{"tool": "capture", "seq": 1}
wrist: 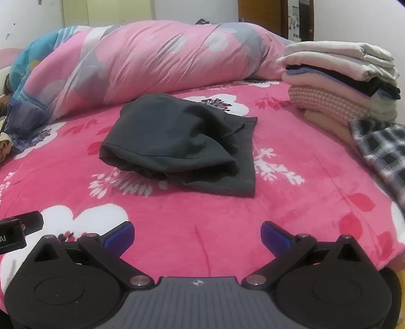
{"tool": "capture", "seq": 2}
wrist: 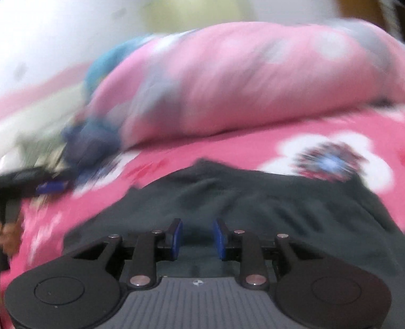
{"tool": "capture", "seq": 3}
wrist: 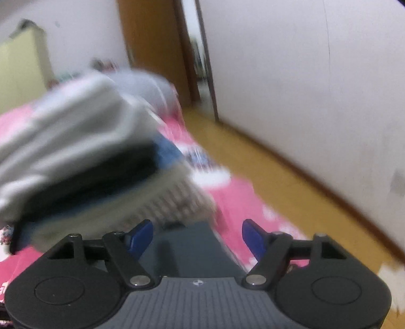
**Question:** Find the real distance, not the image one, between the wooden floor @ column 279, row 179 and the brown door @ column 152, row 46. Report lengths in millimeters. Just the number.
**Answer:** 1890

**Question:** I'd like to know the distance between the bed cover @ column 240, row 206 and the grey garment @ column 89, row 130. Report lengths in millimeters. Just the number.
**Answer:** 295

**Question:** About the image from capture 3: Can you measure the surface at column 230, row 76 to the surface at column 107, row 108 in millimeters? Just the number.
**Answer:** 1420

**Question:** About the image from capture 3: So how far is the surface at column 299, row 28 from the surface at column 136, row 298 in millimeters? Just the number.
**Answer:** 1010

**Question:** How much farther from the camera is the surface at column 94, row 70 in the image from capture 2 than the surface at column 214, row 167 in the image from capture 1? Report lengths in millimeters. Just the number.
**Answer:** 325

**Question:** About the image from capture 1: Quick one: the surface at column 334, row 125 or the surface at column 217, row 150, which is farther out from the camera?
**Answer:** surface at column 334, row 125

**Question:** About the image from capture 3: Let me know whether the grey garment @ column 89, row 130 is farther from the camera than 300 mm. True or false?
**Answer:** False.

